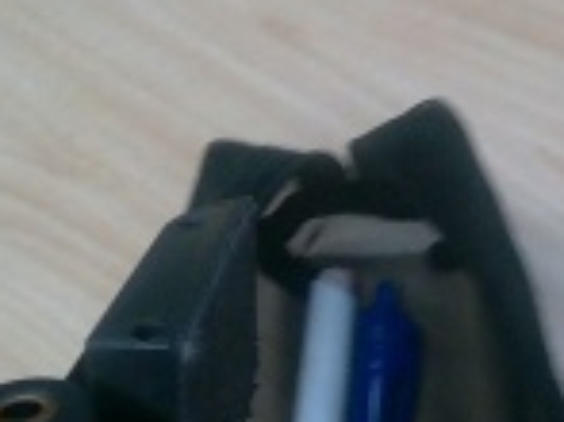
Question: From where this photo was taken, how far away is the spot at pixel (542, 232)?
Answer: 23.7 cm.

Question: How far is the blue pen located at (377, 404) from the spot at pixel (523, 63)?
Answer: 13.1 cm.

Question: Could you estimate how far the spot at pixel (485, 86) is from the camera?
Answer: 27.3 cm.

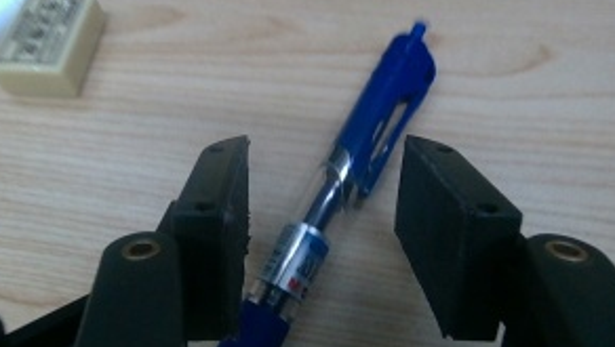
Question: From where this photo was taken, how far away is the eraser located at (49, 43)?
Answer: 12.5 cm.

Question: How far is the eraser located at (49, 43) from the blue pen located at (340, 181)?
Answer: 9.2 cm.

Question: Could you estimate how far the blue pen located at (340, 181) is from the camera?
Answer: 11.4 cm.

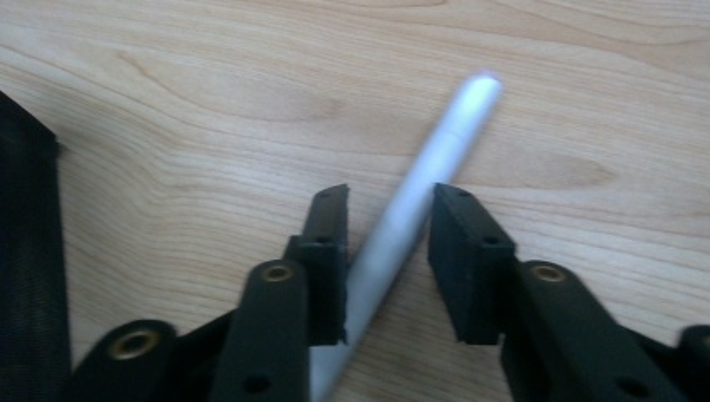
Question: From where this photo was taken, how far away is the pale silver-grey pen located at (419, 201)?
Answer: 9.6 cm.

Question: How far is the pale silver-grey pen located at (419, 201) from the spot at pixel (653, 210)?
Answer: 7.6 cm.

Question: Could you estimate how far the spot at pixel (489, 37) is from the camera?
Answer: 14.0 cm.

